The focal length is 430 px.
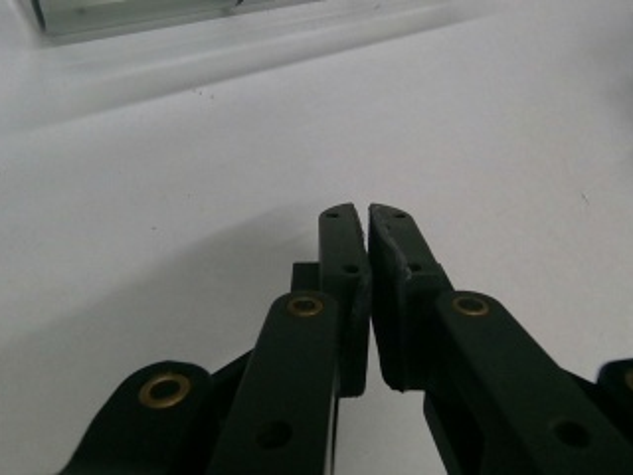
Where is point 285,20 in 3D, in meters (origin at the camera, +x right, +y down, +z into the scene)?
(-0.012, -0.083, 0.164)

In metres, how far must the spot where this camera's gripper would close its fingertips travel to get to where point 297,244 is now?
0.032

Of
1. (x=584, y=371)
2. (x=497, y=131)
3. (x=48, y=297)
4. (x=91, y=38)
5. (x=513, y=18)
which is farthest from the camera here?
(x=513, y=18)

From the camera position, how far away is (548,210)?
187 millimetres

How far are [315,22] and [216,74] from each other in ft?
0.164

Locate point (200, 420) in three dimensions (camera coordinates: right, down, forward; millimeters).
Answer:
(-15, 24, 57)

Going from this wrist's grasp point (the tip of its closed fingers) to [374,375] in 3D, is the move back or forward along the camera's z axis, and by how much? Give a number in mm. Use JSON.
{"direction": "forward", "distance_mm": 21}

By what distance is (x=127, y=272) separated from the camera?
118 millimetres

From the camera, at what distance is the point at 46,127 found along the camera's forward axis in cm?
12.2

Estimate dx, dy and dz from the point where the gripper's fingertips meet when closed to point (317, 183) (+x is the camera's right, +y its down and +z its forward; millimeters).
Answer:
(-13, -26, 35)

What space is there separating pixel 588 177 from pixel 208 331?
19.2 cm

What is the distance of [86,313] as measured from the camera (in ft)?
0.366

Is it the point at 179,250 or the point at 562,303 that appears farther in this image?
the point at 562,303

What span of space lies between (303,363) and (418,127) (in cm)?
13.4

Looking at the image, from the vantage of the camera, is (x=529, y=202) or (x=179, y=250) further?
(x=529, y=202)

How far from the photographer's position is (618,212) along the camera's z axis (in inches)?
8.08

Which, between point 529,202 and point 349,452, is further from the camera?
point 529,202

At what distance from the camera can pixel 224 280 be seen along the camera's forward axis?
127 mm

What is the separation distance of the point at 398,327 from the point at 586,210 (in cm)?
16.3

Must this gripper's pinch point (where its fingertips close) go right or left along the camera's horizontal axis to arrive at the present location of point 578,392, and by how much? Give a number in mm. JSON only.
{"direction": "right", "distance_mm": 20}

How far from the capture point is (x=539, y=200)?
0.186 metres

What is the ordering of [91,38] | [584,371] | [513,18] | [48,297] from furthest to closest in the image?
[513,18] > [584,371] > [91,38] > [48,297]

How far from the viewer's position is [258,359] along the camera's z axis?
62 millimetres

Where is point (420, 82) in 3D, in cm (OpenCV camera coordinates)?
(4.4, -6.6, 18.1)

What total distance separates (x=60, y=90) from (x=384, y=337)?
0.115 m

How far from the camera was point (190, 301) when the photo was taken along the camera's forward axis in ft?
0.398

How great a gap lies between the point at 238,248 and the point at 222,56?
69 millimetres
